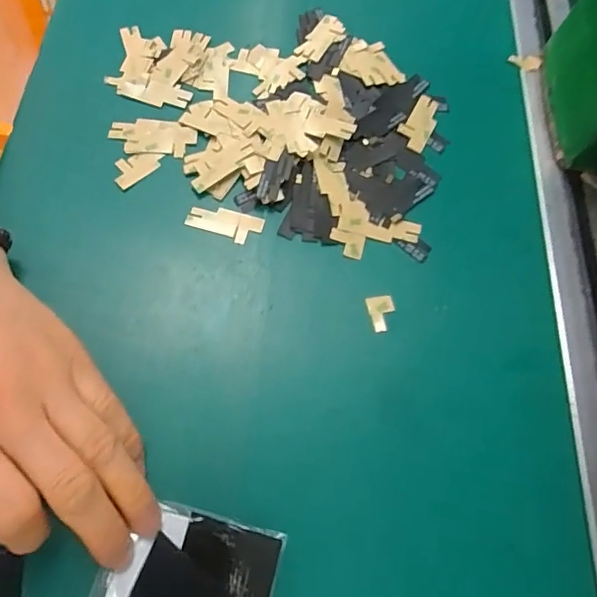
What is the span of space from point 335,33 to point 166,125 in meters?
0.127

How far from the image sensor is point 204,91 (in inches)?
11.92

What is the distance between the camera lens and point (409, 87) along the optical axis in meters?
0.320

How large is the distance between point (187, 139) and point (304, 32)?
116 mm

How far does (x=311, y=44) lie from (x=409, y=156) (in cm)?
9.6

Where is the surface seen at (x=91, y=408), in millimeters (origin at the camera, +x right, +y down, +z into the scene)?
(-86, 44, 212)

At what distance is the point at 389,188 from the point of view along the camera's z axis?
0.296 meters

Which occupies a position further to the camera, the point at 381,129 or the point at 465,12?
the point at 465,12

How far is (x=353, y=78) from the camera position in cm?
32.0

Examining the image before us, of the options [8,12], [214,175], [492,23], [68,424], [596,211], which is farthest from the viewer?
[8,12]

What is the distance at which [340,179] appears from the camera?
293 mm

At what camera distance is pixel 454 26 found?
2.798 feet

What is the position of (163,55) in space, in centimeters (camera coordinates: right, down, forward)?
(-8.3, -14.9, 30.2)

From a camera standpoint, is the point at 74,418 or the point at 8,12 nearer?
the point at 74,418

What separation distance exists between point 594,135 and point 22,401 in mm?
302

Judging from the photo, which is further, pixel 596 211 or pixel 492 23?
pixel 492 23

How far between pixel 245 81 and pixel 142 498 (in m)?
0.237

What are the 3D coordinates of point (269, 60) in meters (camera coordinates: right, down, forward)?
(-0.019, -0.149, 0.315)

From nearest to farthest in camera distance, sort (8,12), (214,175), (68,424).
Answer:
(68,424) → (214,175) → (8,12)

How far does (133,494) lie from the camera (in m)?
0.213

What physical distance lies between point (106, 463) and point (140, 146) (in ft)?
0.559

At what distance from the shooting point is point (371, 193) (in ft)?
0.962

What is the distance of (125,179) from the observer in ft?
0.905
